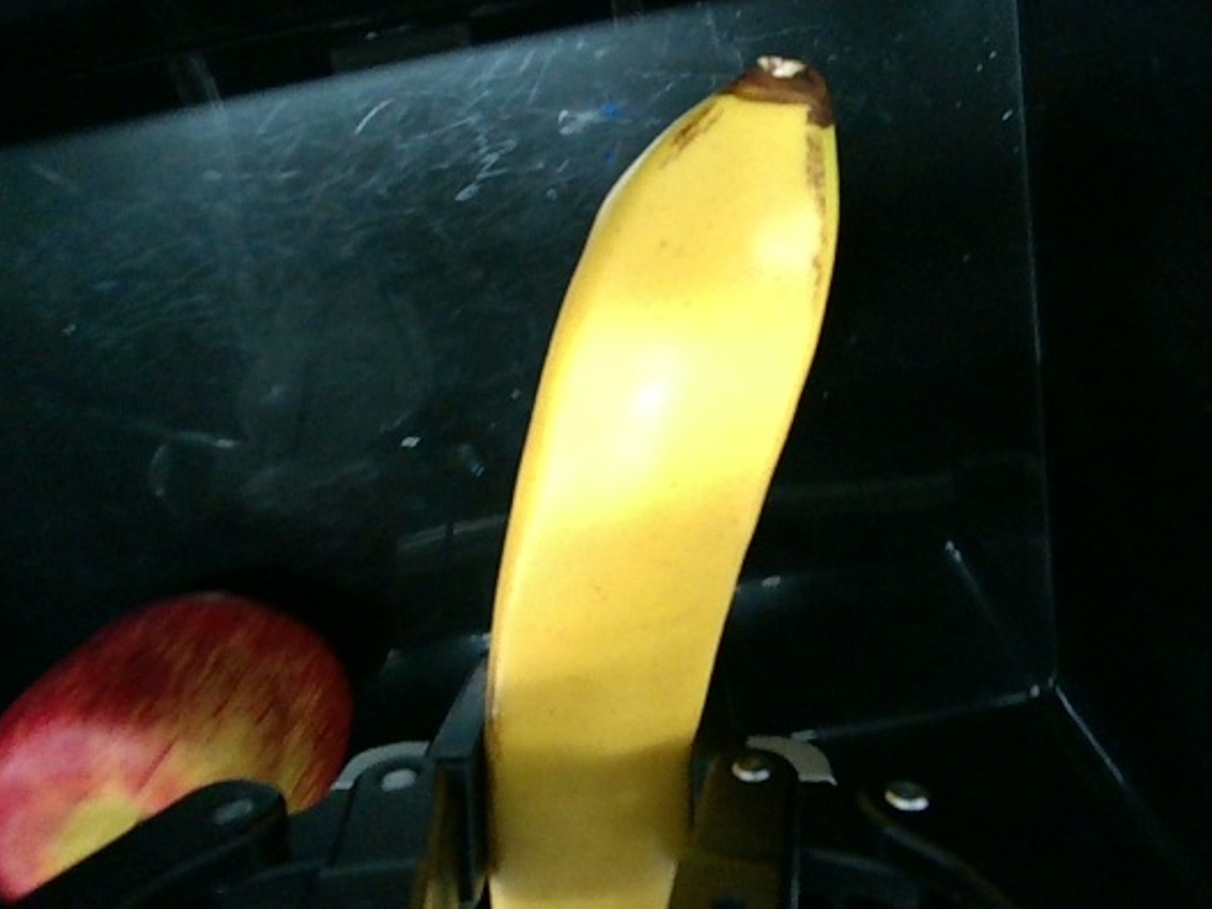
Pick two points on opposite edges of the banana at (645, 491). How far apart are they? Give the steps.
Actual size ≈ 3.3 cm
Edge pixels: (523, 459), (755, 520)
Size in the image = √((755 - 523)² + (520 - 459)²) = 240 px
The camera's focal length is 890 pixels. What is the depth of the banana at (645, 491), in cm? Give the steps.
Depth = focal length · actual size / size in the image = 890 · 3.3 / 240 = 12.2 cm
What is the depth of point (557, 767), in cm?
12.6
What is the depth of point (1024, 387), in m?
0.232
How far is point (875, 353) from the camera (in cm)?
22.8
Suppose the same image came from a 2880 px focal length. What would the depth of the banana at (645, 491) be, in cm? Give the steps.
Depth = focal length · actual size / size in the image = 2880 · 3.3 / 240 = 39.6 cm
